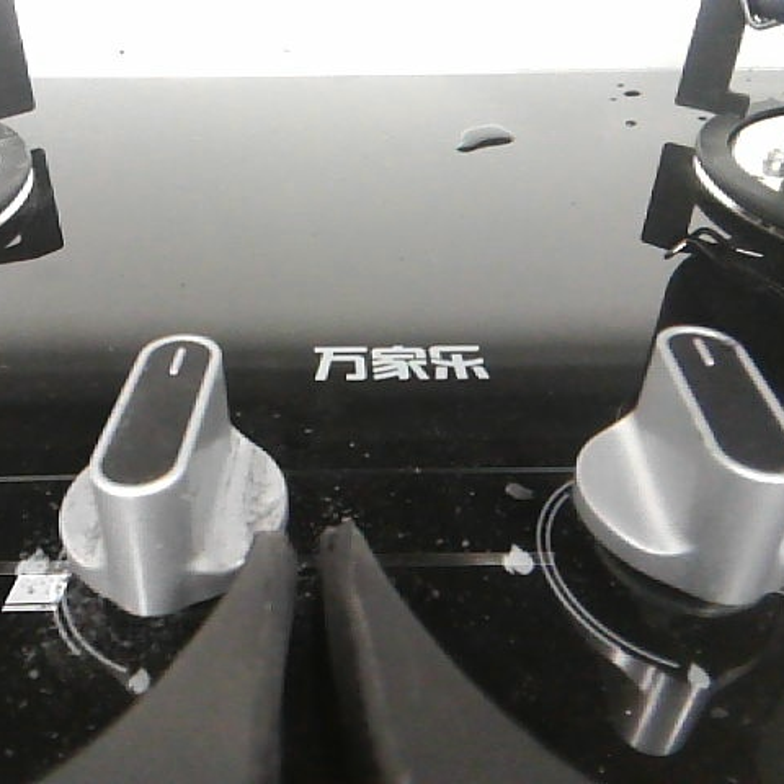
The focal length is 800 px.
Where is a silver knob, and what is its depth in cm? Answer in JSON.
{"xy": [170, 474], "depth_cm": 12.8}
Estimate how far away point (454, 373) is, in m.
0.219
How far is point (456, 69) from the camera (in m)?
0.529
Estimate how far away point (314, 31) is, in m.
0.519
